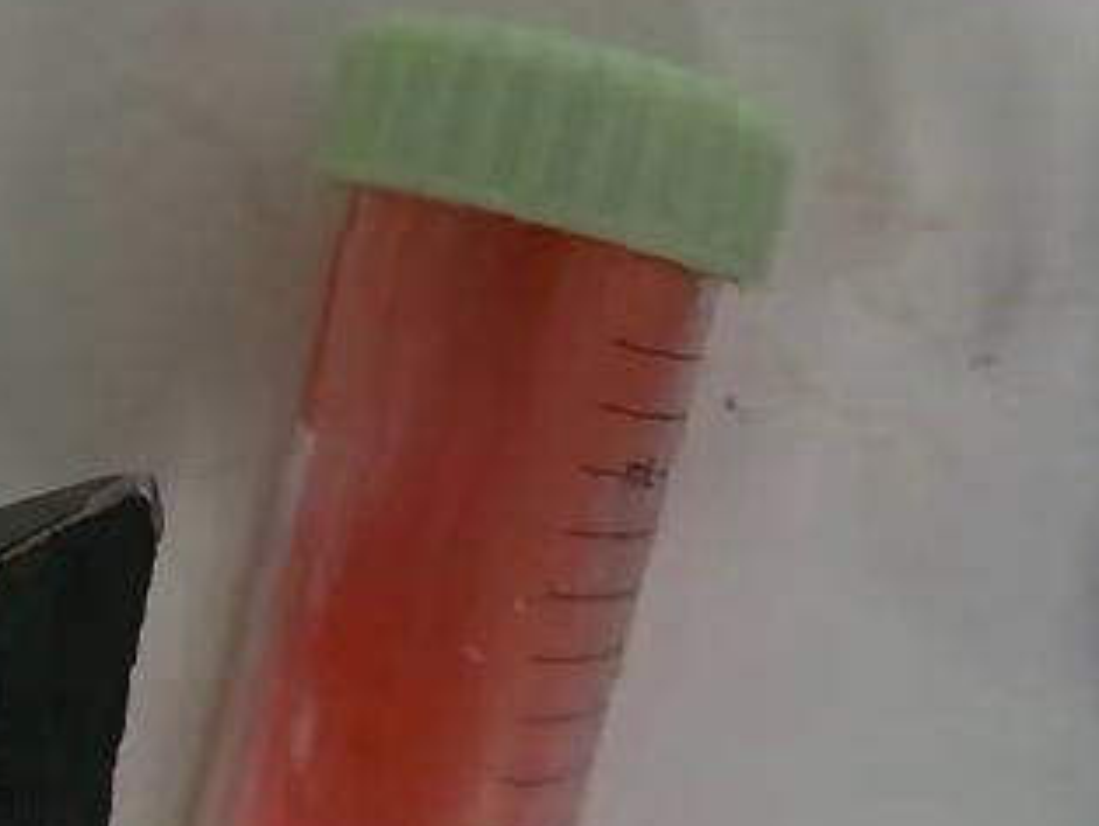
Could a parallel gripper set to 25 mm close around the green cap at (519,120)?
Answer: Yes.
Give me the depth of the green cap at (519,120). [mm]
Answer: 89 mm.
